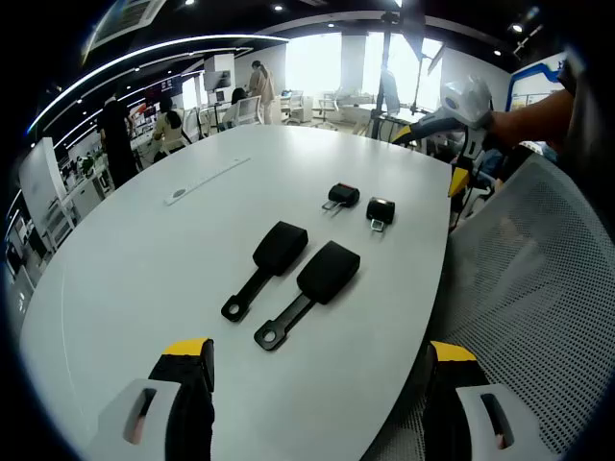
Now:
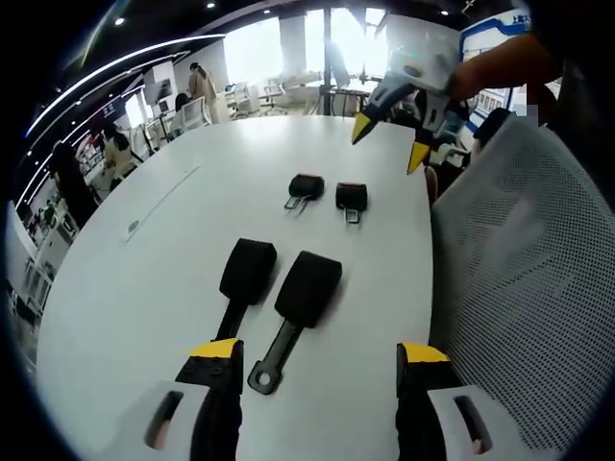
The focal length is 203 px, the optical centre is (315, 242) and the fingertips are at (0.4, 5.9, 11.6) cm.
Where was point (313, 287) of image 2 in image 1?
[333, 269]
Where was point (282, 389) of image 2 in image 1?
[284, 348]
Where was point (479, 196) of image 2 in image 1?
[492, 228]
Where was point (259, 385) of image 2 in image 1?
[264, 341]
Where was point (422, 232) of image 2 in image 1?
[436, 250]
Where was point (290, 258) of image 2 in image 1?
[319, 246]
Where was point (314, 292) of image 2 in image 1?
[333, 273]
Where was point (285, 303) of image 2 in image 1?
[307, 277]
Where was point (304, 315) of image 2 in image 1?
[319, 292]
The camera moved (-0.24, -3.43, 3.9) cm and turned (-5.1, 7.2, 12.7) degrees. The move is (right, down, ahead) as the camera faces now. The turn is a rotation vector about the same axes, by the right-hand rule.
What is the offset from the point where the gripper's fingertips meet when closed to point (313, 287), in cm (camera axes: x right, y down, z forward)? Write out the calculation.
Same point in image 1: (333, 269)
Lens distortion: small
With the camera's turn undone = (333, 269) rotated by (5.1, -7.2, -12.7) degrees = (311, 249)
Shift in y = 249 − 287 = -38 px
Pixels from centre = 249 − 242 = 7 px
Depth = (focal length × move down − pixels from centre × move ahead) / shift = (203 × (-3.43) − 7 × 3.9) / (-38) = (-696.29 − 27.3) / (-38) = -723.59 / (-38) = 19.0 cm
Right of the camera = (x − centre x) × depth / focal length = (313 − 315) × 19.0 / 203 = -0.2 cm
Down from the camera = (y − centre y) × depth / focal length = (287 − 242) × 19.0 / 203 = 4.2 cm
Offset = (right, down, depth) − fingertips = (-0.2, 4.2, 19.0) − (0.4, 5.9, 11.6) = (-0.6, -1.7, 7.4) cm
Between the fingers? no
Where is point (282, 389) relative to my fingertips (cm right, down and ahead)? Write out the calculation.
Same point in image 1: (284, 348)
Lens distortion: too large to triangulate
Depth by eye ≈ 14.8 cm
Right of the camera ≈ -3.1 cm
Down from the camera ≈ 13.4 cm
Offset = (right, down, depth) − fingertips = (-3.1, 13.4, 14.8) − (0.4, 5.9, 11.6) = (-3.5, 7.5, 3.2) cm
Between the fingers? no
